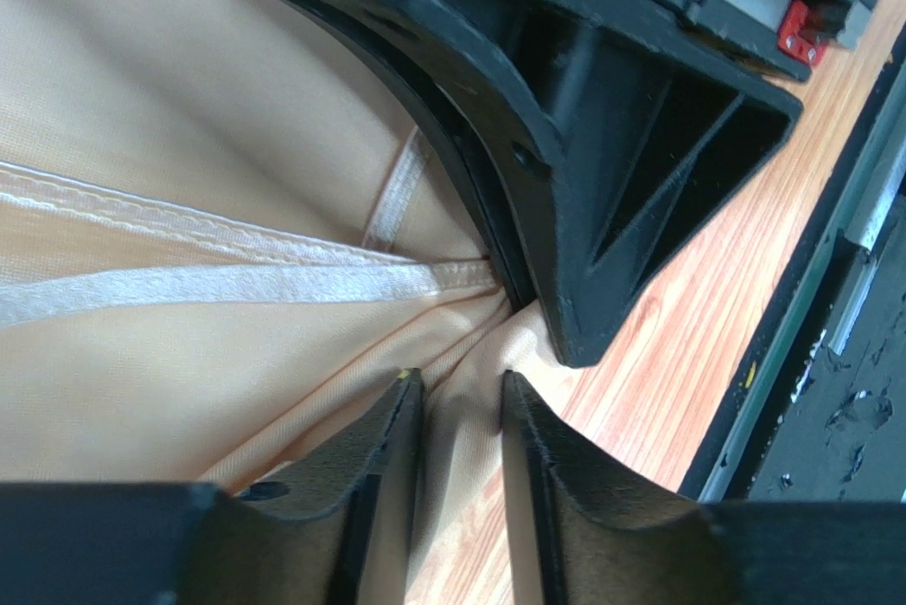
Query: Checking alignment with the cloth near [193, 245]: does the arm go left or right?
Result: left
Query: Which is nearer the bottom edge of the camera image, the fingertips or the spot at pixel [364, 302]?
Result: the fingertips
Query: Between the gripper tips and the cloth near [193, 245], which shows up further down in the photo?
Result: the gripper tips
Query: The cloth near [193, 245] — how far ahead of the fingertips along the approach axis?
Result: 0.012 metres
